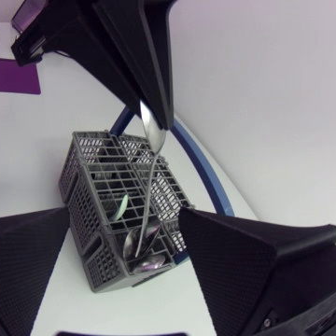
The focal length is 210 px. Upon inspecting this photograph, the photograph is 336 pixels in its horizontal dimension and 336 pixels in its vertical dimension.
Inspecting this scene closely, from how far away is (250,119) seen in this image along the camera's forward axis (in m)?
0.693

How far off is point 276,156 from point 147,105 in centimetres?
64.6

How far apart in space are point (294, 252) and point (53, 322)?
285 millimetres

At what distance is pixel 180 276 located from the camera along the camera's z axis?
0.359m

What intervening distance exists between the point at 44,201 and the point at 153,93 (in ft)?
0.974

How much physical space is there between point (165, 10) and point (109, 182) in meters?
0.212

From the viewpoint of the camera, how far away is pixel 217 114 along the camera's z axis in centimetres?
78.0

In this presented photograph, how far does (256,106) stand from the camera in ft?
2.200

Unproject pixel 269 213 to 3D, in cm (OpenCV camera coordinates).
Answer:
(35.3, 15.5, 66.1)

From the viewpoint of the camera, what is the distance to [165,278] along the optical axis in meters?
0.339

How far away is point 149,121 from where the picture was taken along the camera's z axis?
0.117 m

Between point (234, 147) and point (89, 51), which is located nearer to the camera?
point (89, 51)

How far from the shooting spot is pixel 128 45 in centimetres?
8.1

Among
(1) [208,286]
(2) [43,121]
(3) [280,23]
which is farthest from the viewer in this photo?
(3) [280,23]

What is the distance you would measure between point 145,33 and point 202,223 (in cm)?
8.7

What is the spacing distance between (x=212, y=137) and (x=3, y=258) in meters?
0.805

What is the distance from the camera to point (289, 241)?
5.3cm

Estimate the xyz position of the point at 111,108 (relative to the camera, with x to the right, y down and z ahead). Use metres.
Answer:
(-0.176, -0.189, 0.638)

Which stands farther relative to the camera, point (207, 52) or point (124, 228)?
point (207, 52)

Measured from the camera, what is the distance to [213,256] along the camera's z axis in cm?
8.4

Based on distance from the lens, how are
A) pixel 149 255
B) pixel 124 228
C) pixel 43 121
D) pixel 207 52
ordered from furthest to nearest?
pixel 207 52
pixel 43 121
pixel 124 228
pixel 149 255

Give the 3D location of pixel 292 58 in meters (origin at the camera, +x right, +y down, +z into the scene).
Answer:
(0.434, -0.344, 0.547)

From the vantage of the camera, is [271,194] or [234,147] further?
[234,147]
